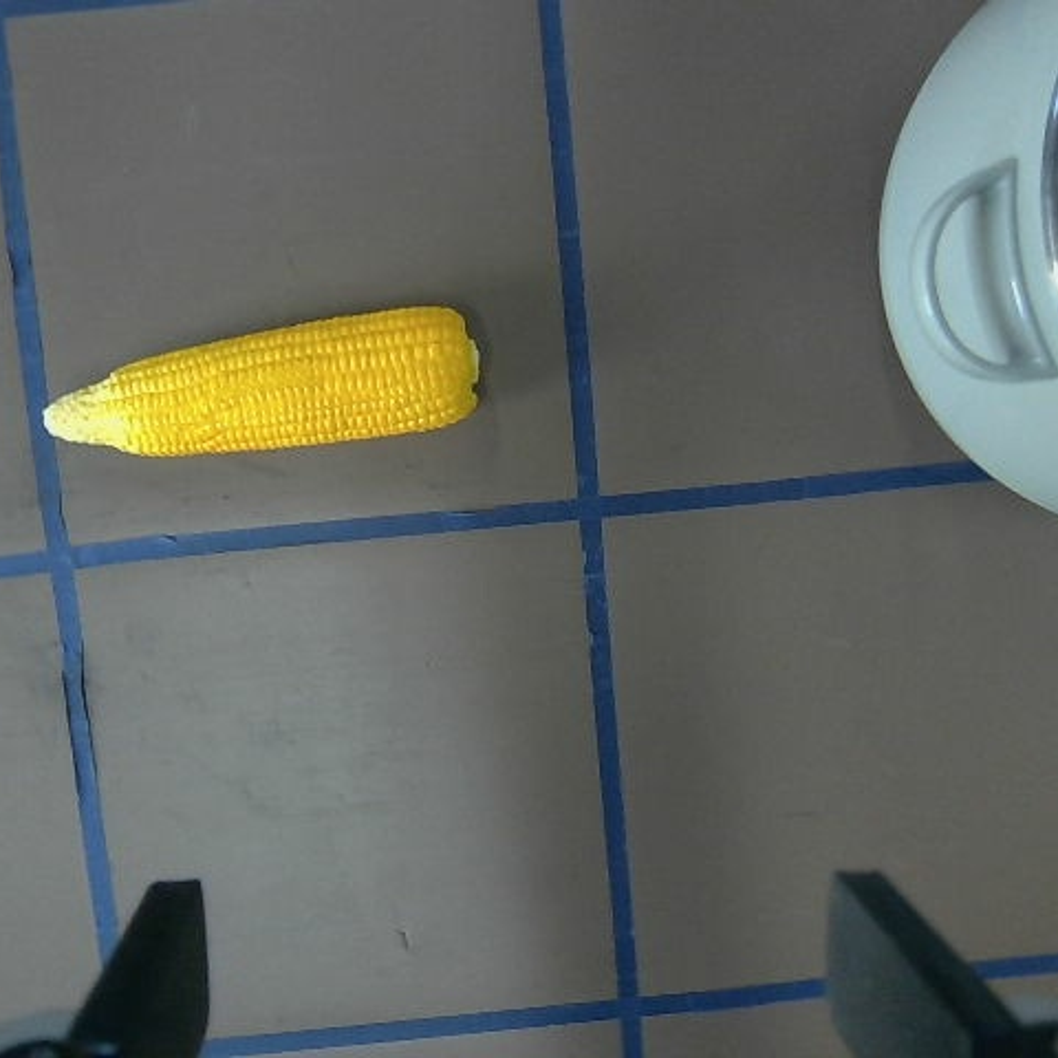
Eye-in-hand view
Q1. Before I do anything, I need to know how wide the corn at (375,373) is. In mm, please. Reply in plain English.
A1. The corn at (375,373) measures 45 mm across.

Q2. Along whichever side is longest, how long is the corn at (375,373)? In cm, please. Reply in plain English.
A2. The estimated length of the corn at (375,373) is 18.1 cm.

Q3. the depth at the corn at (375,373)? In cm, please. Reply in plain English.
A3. Measured from the camera, the corn at (375,373) is 40.6 cm away.

